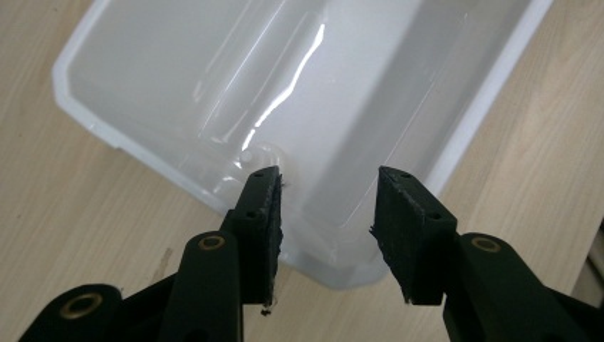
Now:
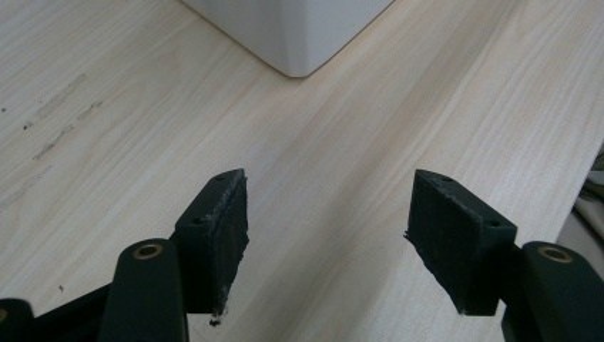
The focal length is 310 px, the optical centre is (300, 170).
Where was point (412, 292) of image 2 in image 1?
out of view
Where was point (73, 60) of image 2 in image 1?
[156, 236]
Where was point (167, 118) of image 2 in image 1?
hidden
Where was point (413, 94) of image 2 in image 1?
hidden
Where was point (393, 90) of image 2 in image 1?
hidden
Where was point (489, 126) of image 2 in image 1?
hidden
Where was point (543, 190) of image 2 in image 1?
hidden
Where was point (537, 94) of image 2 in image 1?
[537, 210]
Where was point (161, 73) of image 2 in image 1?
hidden
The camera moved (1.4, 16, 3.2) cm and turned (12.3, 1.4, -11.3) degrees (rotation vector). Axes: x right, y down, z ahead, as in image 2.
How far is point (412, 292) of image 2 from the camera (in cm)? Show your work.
Same point in image 1: out of view, so can't triangulate
Depth ≈ 15.1 cm
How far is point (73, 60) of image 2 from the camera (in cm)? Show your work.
Same point in image 1: (156, 236)
Lens distortion: small
Without the rotation = (156, 236) rotated by (-12.3, -1.4, 11.3) degrees = (120, 277)
Disparity in y = 277 - 60 = 217 px
Pixels from centre = 277 - 170 = 107 px
Depth = (focal length × move down - pixels from centre × move ahead) / disparity = (310 × 16 - 107 × 3.2) / 217 = (4960 - 342.4) / 217 = 4617.6 / 217 = 21.3 cm
